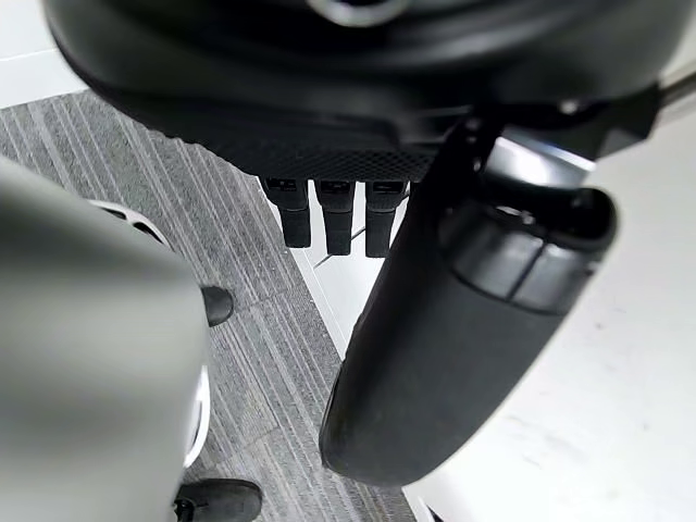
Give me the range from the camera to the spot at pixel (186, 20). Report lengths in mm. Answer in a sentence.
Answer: The distance between the lens and the spot at pixel (186, 20) is 40 millimeters.
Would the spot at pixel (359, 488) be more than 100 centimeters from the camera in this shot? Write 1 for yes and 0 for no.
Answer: 0
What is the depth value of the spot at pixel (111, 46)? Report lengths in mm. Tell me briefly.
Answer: The depth of the spot at pixel (111, 46) is 44 millimeters.
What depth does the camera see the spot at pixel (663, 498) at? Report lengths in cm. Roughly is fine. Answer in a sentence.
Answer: Relative to the camera, the spot at pixel (663, 498) sits at a depth of 14 centimeters.
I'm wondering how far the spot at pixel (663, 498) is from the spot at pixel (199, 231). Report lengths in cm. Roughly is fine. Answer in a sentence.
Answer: Measured point to point, the spot at pixel (199, 231) and the spot at pixel (663, 498) are 62 centimeters apart.
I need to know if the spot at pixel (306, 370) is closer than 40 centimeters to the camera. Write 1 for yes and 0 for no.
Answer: 0
